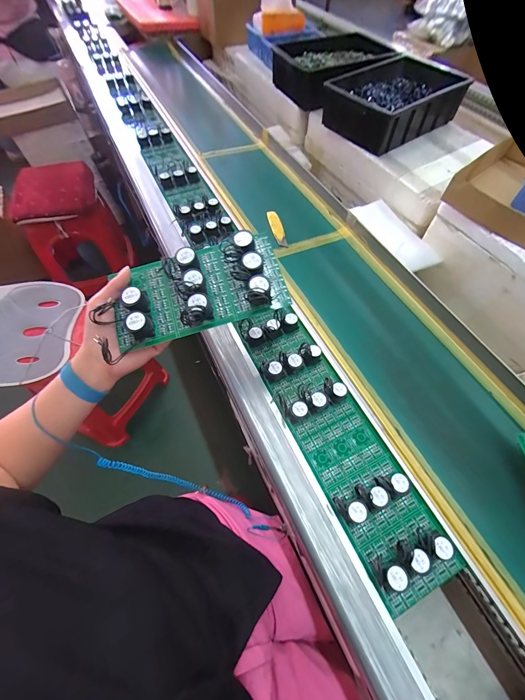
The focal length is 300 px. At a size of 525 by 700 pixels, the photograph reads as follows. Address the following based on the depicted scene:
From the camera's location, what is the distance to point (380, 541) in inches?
13.77

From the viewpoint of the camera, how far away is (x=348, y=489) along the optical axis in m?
0.38

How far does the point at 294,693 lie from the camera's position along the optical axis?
0.38m

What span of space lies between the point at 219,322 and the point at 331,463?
23.4 centimetres

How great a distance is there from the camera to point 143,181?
143.2 centimetres

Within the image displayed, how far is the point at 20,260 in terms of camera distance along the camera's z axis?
1.32m

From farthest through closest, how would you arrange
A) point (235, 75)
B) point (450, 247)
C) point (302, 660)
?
point (235, 75) → point (450, 247) → point (302, 660)

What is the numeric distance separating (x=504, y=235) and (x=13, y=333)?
1.19 m

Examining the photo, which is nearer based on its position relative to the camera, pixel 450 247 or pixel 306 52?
pixel 450 247

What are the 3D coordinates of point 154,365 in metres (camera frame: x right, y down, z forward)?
(-0.415, 0.061, 1.142)

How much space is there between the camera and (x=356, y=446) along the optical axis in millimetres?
404

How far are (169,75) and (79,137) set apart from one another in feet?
2.16

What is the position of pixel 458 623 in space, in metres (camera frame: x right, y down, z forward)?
(0.258, 0.360, 0.391)

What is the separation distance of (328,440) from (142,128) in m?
0.90

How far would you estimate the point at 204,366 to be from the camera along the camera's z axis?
1.33 metres

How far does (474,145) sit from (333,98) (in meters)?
0.33

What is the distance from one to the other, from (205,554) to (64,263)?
178.8 centimetres

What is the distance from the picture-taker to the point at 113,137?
1220 mm

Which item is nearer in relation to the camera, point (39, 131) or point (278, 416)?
point (278, 416)

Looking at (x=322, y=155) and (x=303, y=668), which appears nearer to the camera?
(x=303, y=668)

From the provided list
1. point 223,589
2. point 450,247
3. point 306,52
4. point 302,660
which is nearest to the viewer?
point 223,589

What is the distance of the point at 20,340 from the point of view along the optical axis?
85.4 centimetres

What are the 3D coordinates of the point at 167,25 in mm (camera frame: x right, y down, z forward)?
(-341, -1170, 1076)
